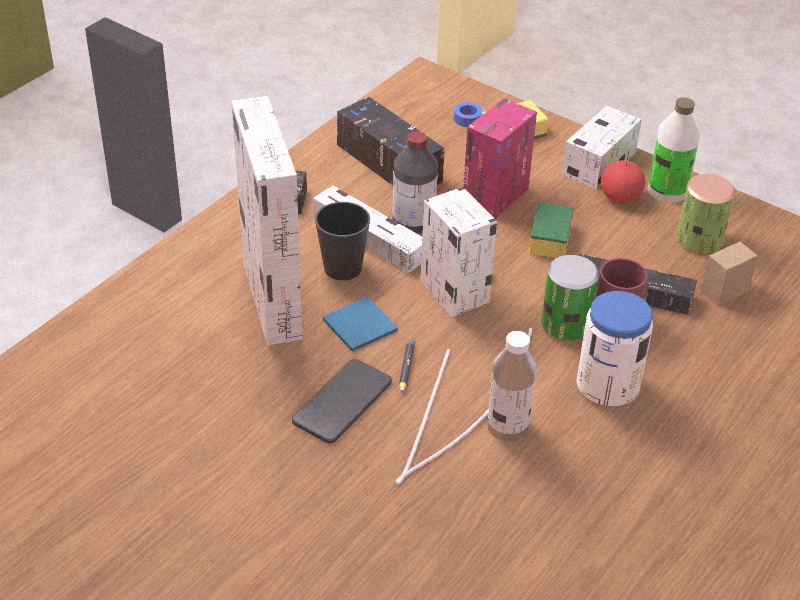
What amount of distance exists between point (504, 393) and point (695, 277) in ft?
1.578

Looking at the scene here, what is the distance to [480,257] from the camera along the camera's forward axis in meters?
1.938

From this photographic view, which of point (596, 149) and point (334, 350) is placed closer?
point (334, 350)

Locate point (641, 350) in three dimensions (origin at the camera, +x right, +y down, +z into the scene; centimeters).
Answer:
(32.6, 6.8, 179.5)

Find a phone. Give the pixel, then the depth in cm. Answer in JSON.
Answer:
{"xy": [341, 400], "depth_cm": 184.7}

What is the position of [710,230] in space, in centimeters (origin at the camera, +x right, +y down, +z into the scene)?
(48.5, -10.8, 207.3)

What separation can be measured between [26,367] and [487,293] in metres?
0.680

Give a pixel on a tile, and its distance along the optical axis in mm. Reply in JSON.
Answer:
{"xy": [360, 324], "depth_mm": 1963}

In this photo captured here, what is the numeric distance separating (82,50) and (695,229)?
8.922ft

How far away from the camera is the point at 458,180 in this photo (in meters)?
2.239

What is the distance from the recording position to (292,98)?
4.083 metres

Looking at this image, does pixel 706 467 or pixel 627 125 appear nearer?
pixel 706 467

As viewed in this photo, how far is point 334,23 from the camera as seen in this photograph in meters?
4.415

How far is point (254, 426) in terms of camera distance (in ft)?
5.966

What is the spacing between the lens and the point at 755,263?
2.008 meters

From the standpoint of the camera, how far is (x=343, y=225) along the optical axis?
80.76 inches

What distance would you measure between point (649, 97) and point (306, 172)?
2.148 meters

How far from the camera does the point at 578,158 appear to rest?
2.215 metres

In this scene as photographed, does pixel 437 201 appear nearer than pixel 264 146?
No
